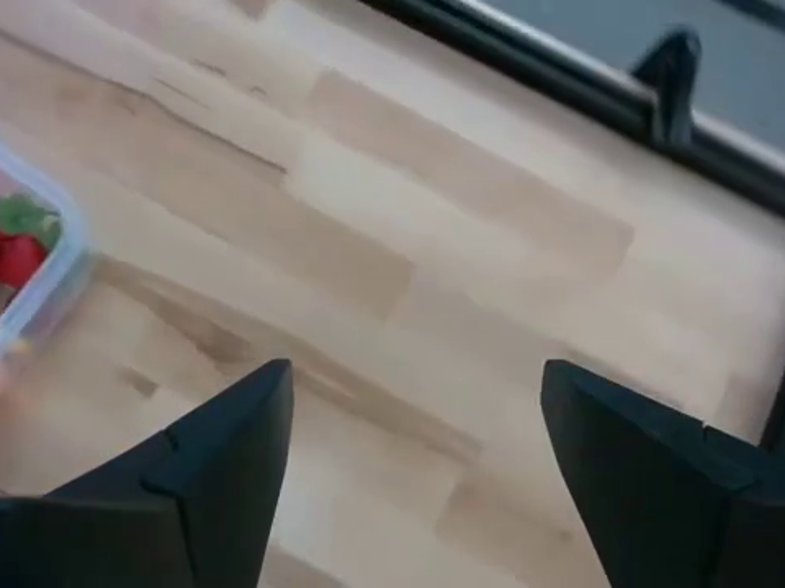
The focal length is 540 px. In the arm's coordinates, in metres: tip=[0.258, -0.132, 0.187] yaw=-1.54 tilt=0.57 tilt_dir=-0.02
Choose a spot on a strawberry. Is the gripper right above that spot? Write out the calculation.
Strawberry: pixel (22, 252)
Going straight down, the gripper lands at: (391, 397)
Error right in the picture ≈ -0.195 m
Error up in the picture ≈ 0.074 m
Picture right, in the arm's axes = (cos(yaw), sin(yaw)) = (cos(-1.54), sin(-1.54)) = (0.031, -1.000)
Picture up, in the arm's axes = (-sin(yaw), cos(yaw)) = (1.000, 0.031)
Move = error right * picture right + error up * picture up = -0.195 * (0.031, -1.000) + 0.074 * (1.000, 0.031) = (0.068, 0.197) m
Goal = tip + move = (0.258, -0.132) + (0.068, 0.197) = (0.326, 0.065) m
Distance to move = sqrt(0.068^2 + 0.197^2) = 0.208 m
Lined up (within 0.02 m)? 0.208 >= 0.02, so no
